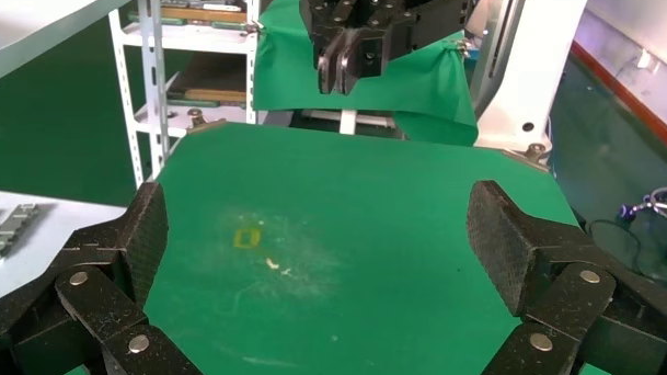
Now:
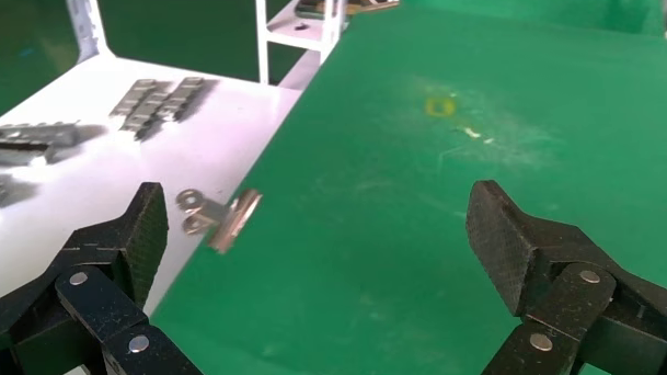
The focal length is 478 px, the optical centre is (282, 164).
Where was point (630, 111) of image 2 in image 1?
[407, 227]
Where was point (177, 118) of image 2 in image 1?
[4, 255]
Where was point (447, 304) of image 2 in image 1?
out of view
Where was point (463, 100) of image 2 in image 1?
[269, 227]
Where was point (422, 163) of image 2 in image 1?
[222, 304]
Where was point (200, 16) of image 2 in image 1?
[73, 100]
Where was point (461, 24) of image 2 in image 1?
[277, 146]
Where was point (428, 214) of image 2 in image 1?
[221, 360]
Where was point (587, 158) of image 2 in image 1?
[367, 281]
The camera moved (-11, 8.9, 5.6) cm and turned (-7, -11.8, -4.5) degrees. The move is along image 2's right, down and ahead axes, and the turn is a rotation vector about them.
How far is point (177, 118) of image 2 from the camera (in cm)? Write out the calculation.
Match in image 1: (4, 255)
Lens distortion: small
Without the rotation = (4, 255) rotated by (7, 11.8, 4.5) degrees = (122, 174)
Parallax in y = 174 - 118 = 56 px
Pixels from centre = 174 - 164 = 10 px
Depth = (focal length · move down - pixels from centre · move ahead) / parallax = (478 · 8.9 - 10 · 5.6) / 56 = (4254.2 - 56) / 56 = 4198.2 / 56 = 75.0 cm
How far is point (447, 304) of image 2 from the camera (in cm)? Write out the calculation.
Match in image 1: out of view, so can't triangulate
Estimated depth ≈ 37.8 cm
